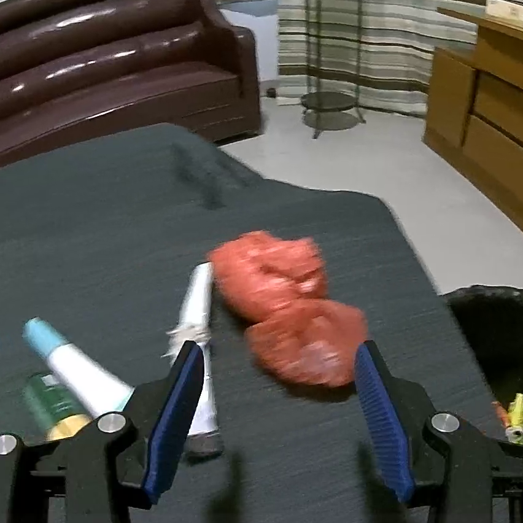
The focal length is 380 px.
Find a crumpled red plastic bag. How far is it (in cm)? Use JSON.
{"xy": [291, 315], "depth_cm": 16.9}
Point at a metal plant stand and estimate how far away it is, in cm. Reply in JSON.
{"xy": [331, 102], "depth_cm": 175.8}
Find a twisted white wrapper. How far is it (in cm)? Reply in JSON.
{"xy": [197, 303], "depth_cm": 20.2}
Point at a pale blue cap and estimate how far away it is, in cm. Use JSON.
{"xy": [43, 337], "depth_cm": 18.2}
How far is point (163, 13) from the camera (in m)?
1.633
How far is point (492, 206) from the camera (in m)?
1.271
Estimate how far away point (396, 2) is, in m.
1.524
